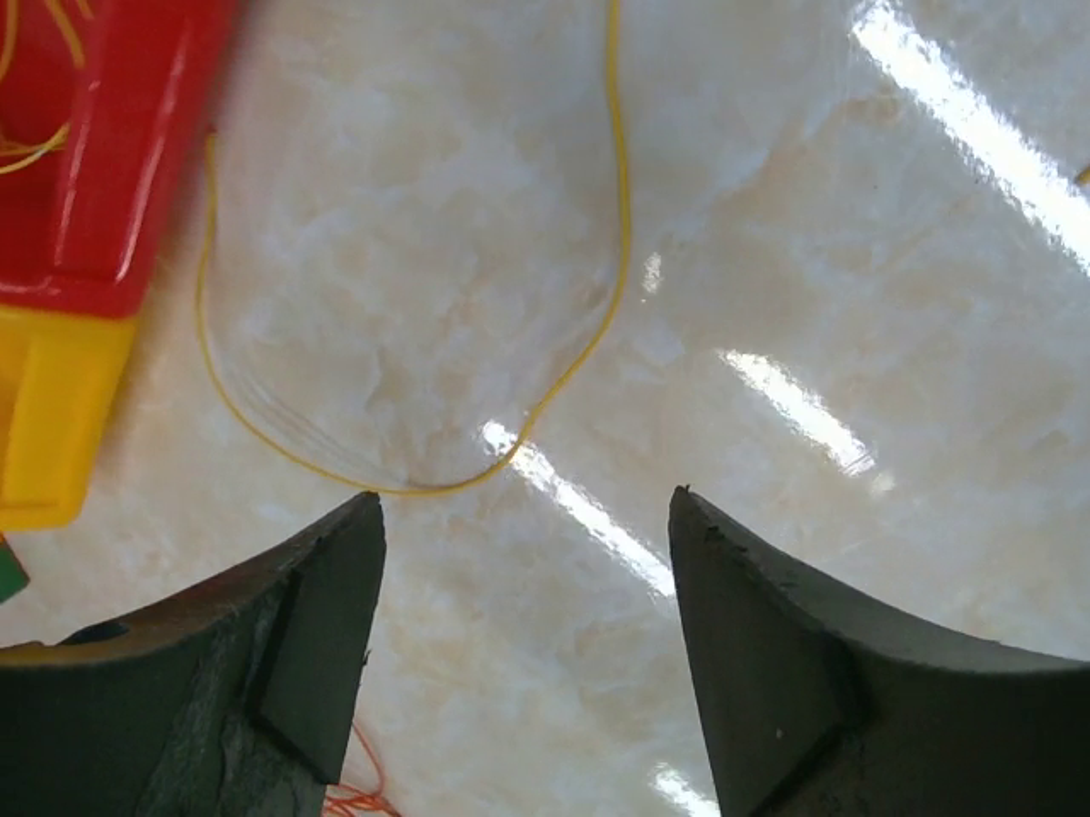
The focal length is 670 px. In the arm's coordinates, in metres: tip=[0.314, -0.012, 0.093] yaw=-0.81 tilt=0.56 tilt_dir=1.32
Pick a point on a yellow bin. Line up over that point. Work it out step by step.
Yellow bin: pixel (62, 361)
Going straight down, the gripper lands at: (610, 382)
Offset right in the image ≈ -0.187 m
Offset up in the image ≈ 0.001 m
Image right, in the arm's axes = (cos(yaw), sin(yaw)) = (cos(-0.81), sin(-0.81)) = (0.689, -0.724)
Image up, in the arm's axes = (-sin(yaw), cos(yaw)) = (0.724, 0.689)
Move = offset right * image right + offset up * image up = -0.187 * (0.689, -0.724) + 0.001 * (0.724, 0.689) = (-0.128, 0.136) m
Goal = tip + move = (0.314, -0.012) + (-0.128, 0.136) = (0.186, 0.124) m
Distance to move = sqrt((-0.128)^2 + 0.136^2) = 0.187 m
Lined up already (within 0.02 m)? 0.187 >= 0.02, so no
